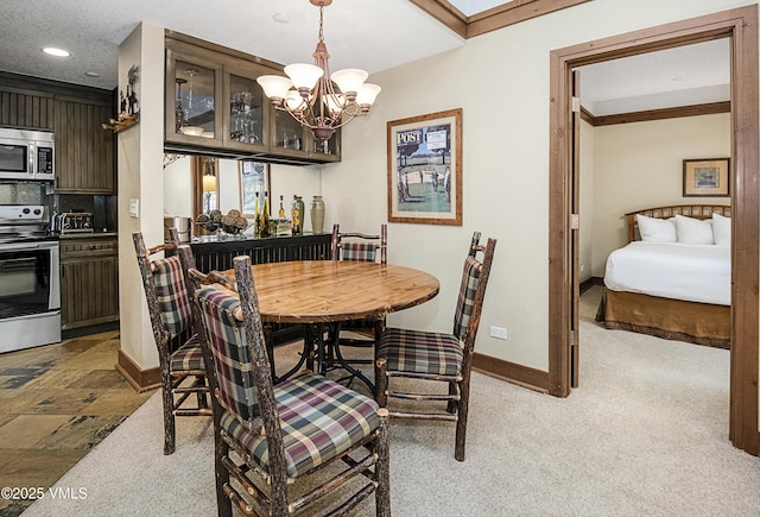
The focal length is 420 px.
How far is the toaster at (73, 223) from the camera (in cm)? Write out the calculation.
Endpoints: (57, 223), (93, 221)
True span ≈ 37.0 cm
Span in the image = √((93 − 57)² + (223 − 221)²) = 36 px
Depth = focal length × true span ÷ span in the image = 420 × 37.0 ÷ 36 = 431.7 cm
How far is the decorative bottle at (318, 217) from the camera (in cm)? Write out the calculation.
Endpoints: (317, 195), (317, 234)
True span ≈ 39.2 cm
Span in the image = 234 − 195 = 39 px
Depth = focal length × true span ÷ span in the image = 420 × 39.2 ÷ 39 = 422.2 cm
